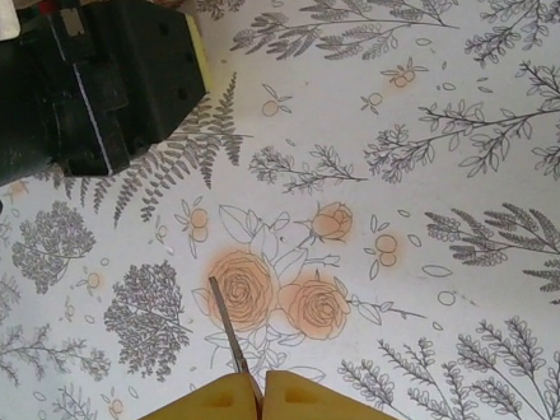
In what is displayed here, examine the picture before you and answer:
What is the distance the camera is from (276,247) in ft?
0.773

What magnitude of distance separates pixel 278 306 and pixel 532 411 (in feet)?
0.355

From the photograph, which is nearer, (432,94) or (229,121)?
(432,94)

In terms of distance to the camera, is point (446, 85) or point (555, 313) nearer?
point (555, 313)

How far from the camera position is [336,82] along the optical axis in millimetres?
232

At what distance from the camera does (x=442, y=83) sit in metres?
0.211

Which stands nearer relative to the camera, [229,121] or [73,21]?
[73,21]

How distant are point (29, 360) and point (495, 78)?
0.988ft

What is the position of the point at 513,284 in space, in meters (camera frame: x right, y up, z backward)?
(0.087, -0.028, -0.191)

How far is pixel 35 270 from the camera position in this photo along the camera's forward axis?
12.15 inches

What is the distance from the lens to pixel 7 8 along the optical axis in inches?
6.63

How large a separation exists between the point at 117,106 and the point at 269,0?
11.4cm

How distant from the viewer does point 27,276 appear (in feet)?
1.021

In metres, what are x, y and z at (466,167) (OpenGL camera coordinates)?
(0.074, 0.017, -0.203)

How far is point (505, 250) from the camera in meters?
0.193

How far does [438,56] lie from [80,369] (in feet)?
0.823

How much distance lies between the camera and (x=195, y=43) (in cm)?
22.3

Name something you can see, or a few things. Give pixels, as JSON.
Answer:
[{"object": "thin dark key", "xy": [229, 335]}]
